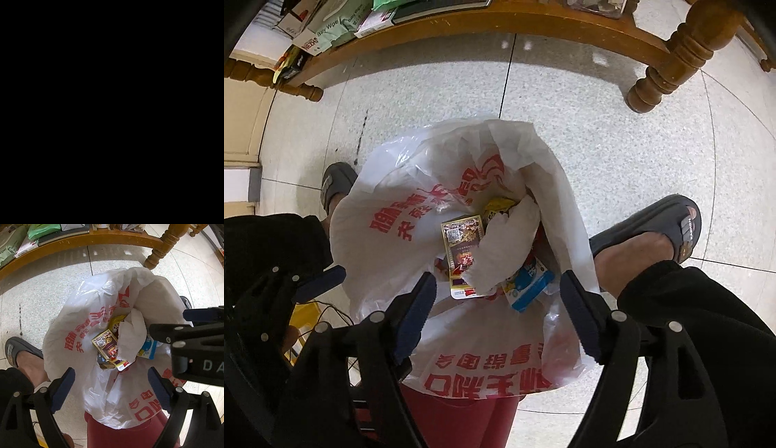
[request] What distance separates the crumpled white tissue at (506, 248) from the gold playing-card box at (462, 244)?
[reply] 3.4 inches
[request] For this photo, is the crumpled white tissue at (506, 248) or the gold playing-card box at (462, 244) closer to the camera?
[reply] The crumpled white tissue
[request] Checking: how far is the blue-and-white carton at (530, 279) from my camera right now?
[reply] 9.3 inches
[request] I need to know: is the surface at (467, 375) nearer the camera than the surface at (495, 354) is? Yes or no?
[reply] Yes
